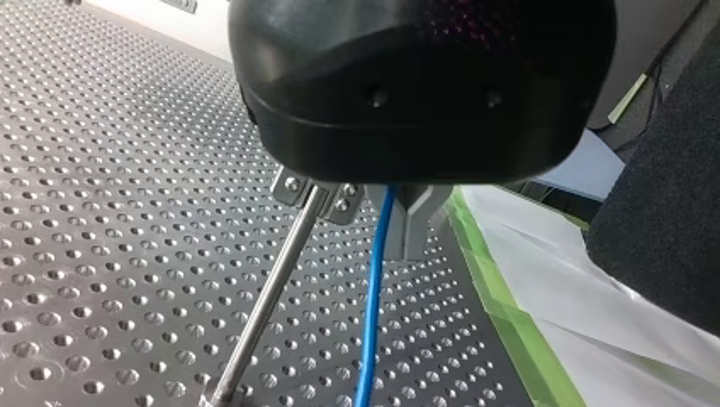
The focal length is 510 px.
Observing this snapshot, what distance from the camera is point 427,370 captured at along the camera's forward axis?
31.3 cm

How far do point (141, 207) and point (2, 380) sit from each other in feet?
0.520

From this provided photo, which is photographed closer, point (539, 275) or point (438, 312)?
point (438, 312)

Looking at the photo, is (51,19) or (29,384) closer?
(29,384)

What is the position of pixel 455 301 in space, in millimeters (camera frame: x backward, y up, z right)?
(-413, -65, 72)

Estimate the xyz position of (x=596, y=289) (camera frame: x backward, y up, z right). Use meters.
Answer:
(-0.630, -0.085, 0.281)

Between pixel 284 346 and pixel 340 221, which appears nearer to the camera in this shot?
pixel 340 221

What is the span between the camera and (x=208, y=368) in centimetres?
24.0

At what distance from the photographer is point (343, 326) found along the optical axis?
31.7cm

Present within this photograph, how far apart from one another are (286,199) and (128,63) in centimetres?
47.5

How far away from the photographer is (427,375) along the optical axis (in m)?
0.309

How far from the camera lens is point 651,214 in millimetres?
736

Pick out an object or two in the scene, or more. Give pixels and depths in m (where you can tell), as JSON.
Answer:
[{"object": "blue cable", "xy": [374, 306]}, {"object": "small bracket", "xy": [342, 206], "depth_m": 0.186}, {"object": "upright post", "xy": [267, 306], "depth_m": 0.204}]

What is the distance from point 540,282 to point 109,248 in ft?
1.375

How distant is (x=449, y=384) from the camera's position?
310 mm

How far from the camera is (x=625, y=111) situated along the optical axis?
4.054 ft

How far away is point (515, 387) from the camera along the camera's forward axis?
340 mm

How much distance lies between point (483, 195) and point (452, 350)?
0.446 metres
